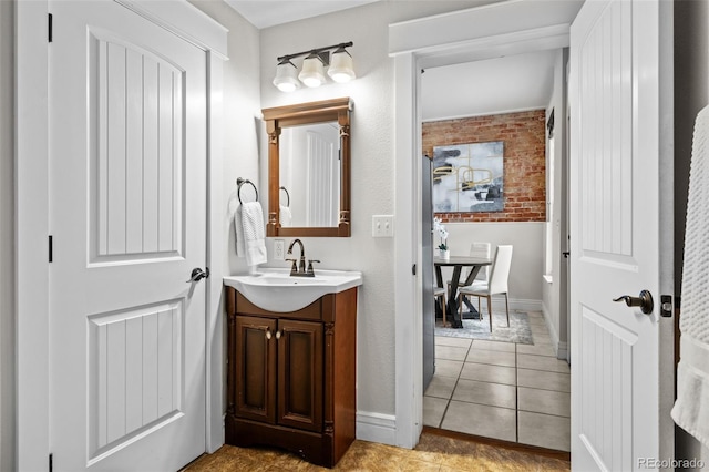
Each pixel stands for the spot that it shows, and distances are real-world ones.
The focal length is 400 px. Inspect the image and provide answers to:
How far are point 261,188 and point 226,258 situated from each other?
52 cm

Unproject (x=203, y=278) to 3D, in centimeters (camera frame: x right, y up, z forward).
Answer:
(-76, -21, 202)

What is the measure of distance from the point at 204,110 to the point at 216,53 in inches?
12.3

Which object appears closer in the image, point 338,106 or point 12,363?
point 12,363

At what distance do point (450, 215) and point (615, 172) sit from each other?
4400 mm

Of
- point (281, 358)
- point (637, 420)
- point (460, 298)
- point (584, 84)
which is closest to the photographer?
point (637, 420)

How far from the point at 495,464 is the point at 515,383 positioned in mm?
1110

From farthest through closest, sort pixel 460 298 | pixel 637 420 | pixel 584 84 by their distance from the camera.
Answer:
pixel 460 298 > pixel 584 84 > pixel 637 420

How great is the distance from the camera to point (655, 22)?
3.61 feet

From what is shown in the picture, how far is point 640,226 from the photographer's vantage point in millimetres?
1187

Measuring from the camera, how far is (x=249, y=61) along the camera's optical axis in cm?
236

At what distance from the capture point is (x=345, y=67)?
2.13m

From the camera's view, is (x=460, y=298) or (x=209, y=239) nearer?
(x=209, y=239)

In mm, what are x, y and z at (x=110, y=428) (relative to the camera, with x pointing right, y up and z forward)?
(-962, -757, 1580)

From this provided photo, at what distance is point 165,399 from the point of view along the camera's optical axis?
1820 millimetres

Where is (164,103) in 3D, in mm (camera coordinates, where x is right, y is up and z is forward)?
(-859, 598, 1813)

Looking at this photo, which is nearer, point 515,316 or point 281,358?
point 281,358

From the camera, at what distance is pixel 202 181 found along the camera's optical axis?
2025 mm

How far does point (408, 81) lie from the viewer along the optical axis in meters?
2.07

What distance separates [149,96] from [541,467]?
2456mm

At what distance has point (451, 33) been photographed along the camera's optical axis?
2004 mm

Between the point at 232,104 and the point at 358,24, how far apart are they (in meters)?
0.83

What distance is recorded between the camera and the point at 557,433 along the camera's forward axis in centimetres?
219
